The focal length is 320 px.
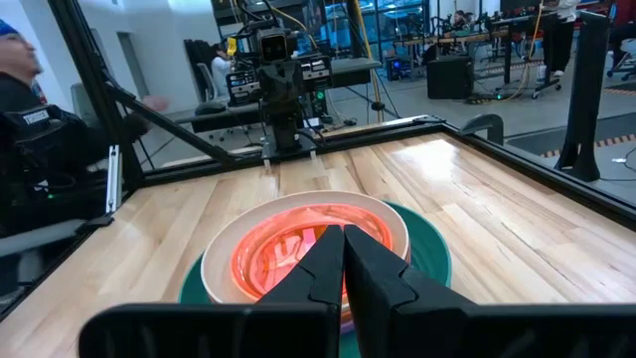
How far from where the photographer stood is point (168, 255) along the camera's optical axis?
1.510 ft

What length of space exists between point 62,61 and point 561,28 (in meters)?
5.786

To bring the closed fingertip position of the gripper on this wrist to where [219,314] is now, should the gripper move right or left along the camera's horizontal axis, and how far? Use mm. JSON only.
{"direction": "left", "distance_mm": 21}

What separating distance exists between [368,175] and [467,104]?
3.866 metres

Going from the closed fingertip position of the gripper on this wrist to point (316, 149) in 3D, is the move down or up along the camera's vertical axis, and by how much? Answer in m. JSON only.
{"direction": "up", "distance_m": 0.090}

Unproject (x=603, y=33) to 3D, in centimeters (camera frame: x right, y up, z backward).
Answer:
(156.8, 80.7, -175.1)

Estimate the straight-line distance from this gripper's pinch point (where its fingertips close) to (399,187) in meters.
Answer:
0.452

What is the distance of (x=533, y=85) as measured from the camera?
163.54 inches

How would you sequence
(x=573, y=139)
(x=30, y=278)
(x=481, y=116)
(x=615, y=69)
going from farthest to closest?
(x=615, y=69), (x=573, y=139), (x=481, y=116), (x=30, y=278)

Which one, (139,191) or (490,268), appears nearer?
(490,268)

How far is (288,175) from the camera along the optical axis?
2.216 ft

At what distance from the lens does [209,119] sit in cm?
114.0

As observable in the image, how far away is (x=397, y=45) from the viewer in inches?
185.12

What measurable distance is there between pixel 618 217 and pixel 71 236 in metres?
0.839

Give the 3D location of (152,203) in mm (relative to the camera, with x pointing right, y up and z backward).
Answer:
(-338, -47, -656)

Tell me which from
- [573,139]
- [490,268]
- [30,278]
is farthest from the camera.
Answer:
[573,139]

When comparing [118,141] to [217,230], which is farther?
[118,141]

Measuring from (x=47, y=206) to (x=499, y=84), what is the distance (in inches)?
194.07

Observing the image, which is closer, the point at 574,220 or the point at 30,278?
the point at 574,220

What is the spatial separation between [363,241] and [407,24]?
5158mm

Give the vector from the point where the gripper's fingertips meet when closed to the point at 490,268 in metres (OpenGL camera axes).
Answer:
(0.173, -0.075, -0.230)

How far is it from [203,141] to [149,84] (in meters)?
4.678

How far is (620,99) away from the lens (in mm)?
3439

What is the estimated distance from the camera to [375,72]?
1207mm

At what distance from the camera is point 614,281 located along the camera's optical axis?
0.302 m

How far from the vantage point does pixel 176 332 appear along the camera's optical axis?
35 millimetres

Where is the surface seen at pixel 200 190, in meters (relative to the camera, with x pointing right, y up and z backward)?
(-0.248, -0.021, -0.677)
